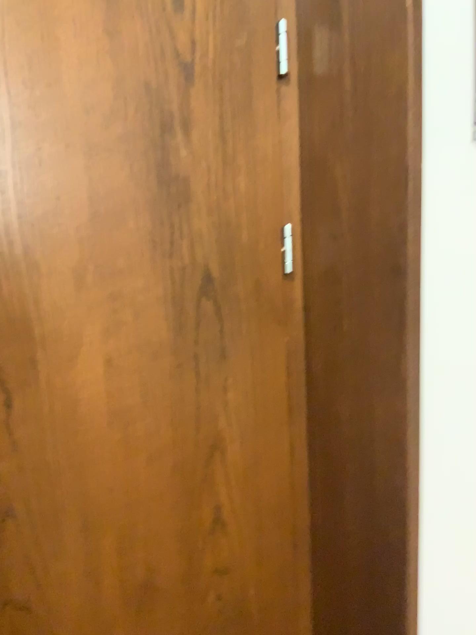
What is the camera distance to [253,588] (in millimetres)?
1041

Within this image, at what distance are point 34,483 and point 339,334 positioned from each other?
22.2 inches

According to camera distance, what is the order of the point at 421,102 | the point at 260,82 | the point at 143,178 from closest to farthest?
the point at 421,102 < the point at 143,178 < the point at 260,82

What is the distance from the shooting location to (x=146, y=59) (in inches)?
33.1

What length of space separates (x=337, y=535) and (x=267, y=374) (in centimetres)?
34

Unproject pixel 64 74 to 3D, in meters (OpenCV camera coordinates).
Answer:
(-0.26, -0.35, 0.79)

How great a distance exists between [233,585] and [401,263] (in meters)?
0.70

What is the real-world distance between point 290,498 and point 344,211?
57 centimetres

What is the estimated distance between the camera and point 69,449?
2.83 feet

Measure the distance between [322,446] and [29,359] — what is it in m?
0.54

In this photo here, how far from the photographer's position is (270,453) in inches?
40.0

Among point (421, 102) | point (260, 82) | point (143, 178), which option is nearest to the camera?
point (421, 102)

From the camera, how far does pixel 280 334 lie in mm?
996

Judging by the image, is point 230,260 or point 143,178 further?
point 230,260

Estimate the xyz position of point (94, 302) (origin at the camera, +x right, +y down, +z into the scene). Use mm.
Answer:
(-230, -13, 853)

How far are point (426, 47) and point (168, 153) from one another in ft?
1.36

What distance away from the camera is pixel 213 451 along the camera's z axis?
0.97 m

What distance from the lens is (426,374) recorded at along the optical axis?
2.63 ft

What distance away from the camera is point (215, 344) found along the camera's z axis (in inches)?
37.2

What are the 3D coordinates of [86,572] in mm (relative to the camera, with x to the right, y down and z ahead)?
(-255, 446, 900)

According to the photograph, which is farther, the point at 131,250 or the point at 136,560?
the point at 136,560

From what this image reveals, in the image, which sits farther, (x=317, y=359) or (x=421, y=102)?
(x=317, y=359)

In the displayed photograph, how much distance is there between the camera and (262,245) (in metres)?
0.96
